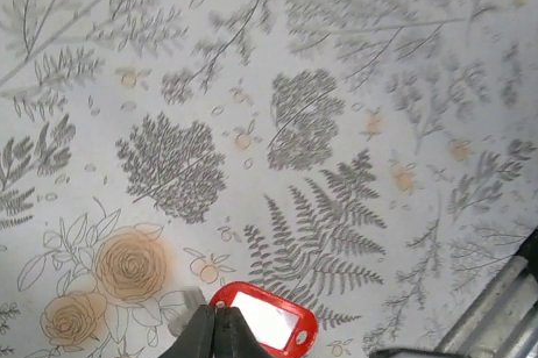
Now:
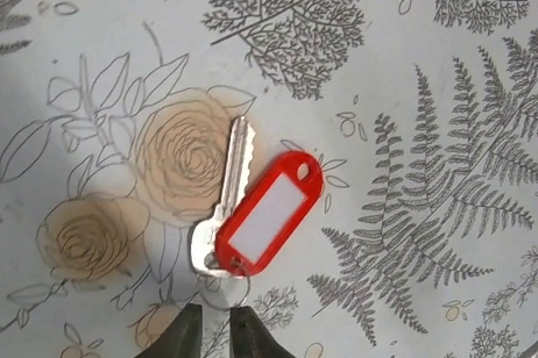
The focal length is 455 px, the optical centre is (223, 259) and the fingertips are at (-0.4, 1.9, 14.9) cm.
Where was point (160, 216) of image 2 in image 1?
[113, 302]
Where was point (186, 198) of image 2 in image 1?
[129, 289]
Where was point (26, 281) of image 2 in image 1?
[35, 348]
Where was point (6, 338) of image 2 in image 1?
out of view
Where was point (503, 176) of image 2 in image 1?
[347, 251]
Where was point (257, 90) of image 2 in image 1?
[164, 222]
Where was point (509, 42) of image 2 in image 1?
[324, 172]
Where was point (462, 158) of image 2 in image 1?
[313, 244]
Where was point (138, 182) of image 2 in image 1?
[98, 283]
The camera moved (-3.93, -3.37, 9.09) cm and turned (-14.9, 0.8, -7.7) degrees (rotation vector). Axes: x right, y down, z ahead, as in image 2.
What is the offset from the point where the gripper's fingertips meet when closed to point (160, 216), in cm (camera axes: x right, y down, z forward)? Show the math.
In image 1: (113, 302)
Lens distortion: small
With the camera's turn undone = (113, 302) rotated by (14.9, -0.8, 7.7) degrees = (108, 167)
Disparity in x = 108 − 160 = -52 px
Pixels from centre = 108 − 223 = -115 px
Depth = (focal length × move right − pixels from centre × move ahead) ÷ disparity = (455 × (-3.93) − (-115) × 9.09) ÷ (-52) = (-1788.15 − (-1045.35)) ÷ (-52) = -742.8 ÷ (-52) = 14.3 cm
Right of the camera = (x − centre x) × depth ÷ focal length = (160 − 223) × 14.3 ÷ 455 = -2.0 cm
Down from the camera = (y − centre y) × depth ÷ focal length = (216 − 259) × 14.3 ÷ 455 = -1.4 cm
Offset = (right, down, depth) − fingertips = (-2.0, -1.4, 14.3) − (-0.4, 1.9, 14.9) = (-1.6, -3.3, -0.6) cm
Would the fingertips close on that exact spot? no
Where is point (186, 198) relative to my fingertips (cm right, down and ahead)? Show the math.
In image 1: (129, 289)
Lens distortion: small
With the camera's turn undone = (129, 289) rotated by (14.9, -0.8, 7.7) degrees = (125, 156)
Disparity in x = 125 − 186 = -61 px
Pixels from centre = 125 − 223 = -98 px
Depth = (focal length × move right − pixels from centre × move ahead) ÷ disparity = (455 × (-3.93) − (-98) × 9.09) ÷ (-61) = (-1788.15 − (-890.82)) ÷ (-61) = -897.33 ÷ (-61) = 14.7 cm
Right of the camera = (x − centre x) × depth ÷ focal length = (186 − 223) × 14.7 ÷ 455 = -1.2 cm
Down from the camera = (y − centre y) × depth ÷ focal length = (198 − 259) × 14.7 ÷ 455 = -2.0 cm
Offset = (right, down, depth) − fingertips = (-1.2, -2.0, 14.7) − (-0.4, 1.9, 14.9) = (-0.8, -3.9, -0.2) cm
Would the fingertips close on that exact spot? no
